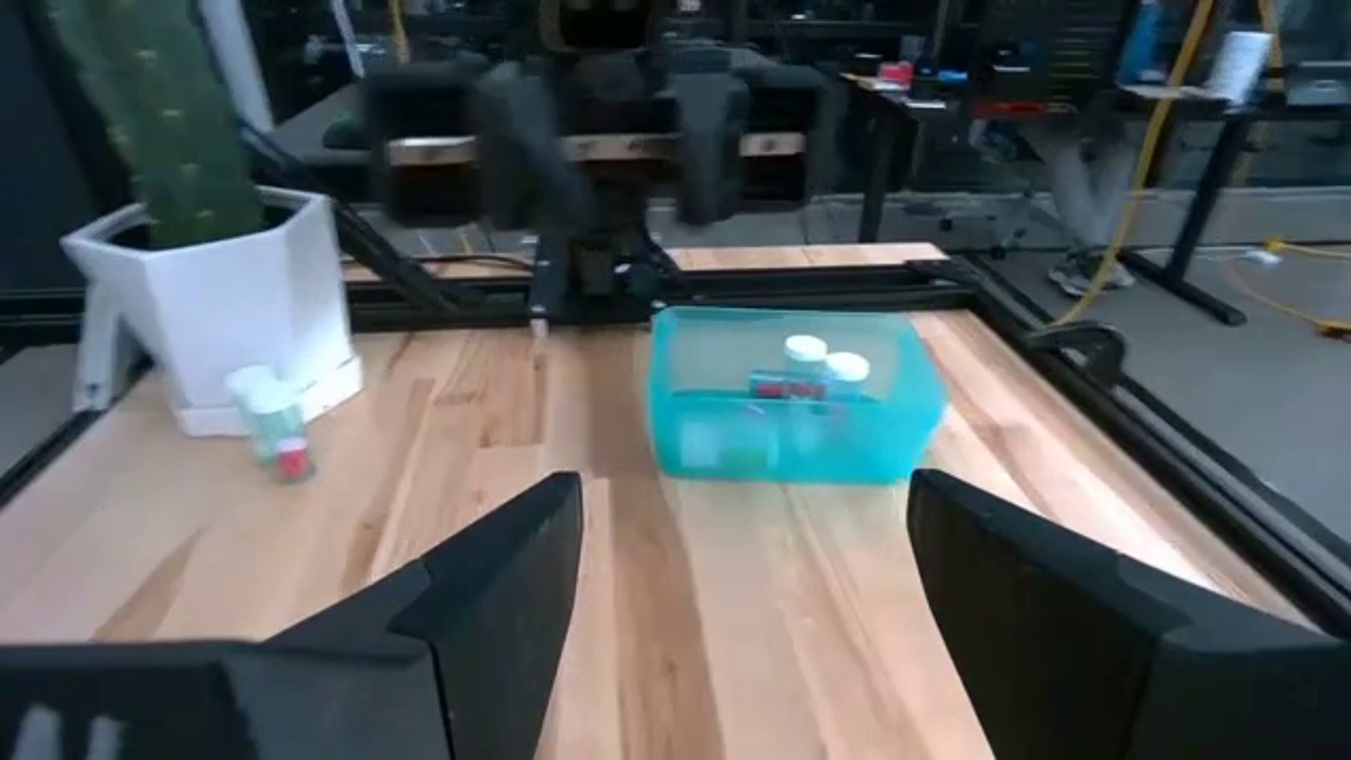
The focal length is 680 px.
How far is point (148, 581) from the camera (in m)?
0.347
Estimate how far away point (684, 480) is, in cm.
43.2
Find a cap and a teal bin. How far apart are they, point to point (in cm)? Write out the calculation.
Cap: pixel (847, 366), depth ≈ 43.8 cm
Teal bin: pixel (851, 435), depth ≈ 41.4 cm
Gap across the image ≈ 4.3 cm
Depth gap = 43.8 − 41.4 = 2.4 cm
Straight-line distance = √(gap across the image² + depth gap²) = √(4.3² + 2.4²) = 4.9 cm
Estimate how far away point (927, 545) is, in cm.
9.7
